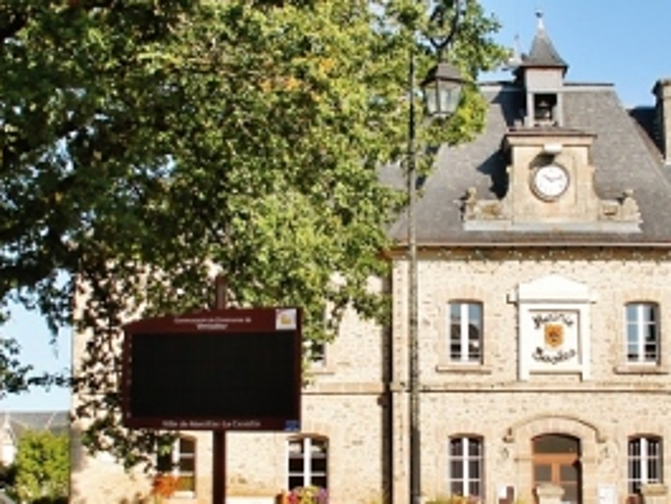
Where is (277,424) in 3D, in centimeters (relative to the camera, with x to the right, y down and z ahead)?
(-58, 173, 1434)

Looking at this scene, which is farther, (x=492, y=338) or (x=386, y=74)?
(x=492, y=338)

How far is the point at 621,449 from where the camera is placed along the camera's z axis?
33487 mm

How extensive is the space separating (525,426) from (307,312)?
1580 cm

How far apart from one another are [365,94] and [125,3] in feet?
10.2

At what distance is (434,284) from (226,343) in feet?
65.2

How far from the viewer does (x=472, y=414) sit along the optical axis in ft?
110

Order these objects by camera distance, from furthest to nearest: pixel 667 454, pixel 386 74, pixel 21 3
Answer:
pixel 667 454, pixel 386 74, pixel 21 3

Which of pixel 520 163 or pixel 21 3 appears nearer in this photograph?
pixel 21 3

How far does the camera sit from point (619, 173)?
117ft

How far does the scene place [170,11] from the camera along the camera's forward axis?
49.8 ft

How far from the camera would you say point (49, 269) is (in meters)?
15.6

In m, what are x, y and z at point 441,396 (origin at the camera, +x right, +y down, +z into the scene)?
(2.52, 3.41, 33.66)

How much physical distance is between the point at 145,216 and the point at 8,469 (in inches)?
854

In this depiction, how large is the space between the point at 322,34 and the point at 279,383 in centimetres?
388

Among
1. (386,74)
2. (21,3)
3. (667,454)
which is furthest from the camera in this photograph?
(667,454)

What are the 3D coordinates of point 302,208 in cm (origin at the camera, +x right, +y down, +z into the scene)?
(-37, -49, 1667)

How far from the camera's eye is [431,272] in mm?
34102

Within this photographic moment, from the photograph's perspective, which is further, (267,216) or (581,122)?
(581,122)

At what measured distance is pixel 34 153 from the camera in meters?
14.9

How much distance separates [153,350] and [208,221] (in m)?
2.39

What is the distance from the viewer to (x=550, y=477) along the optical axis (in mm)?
33451

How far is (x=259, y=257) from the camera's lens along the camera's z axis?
16.6m
